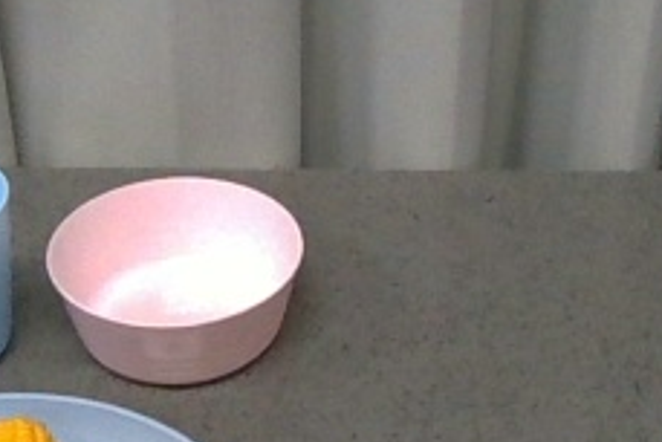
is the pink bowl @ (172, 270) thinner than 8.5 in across yep
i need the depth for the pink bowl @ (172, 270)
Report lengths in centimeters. Around 59.1 cm.
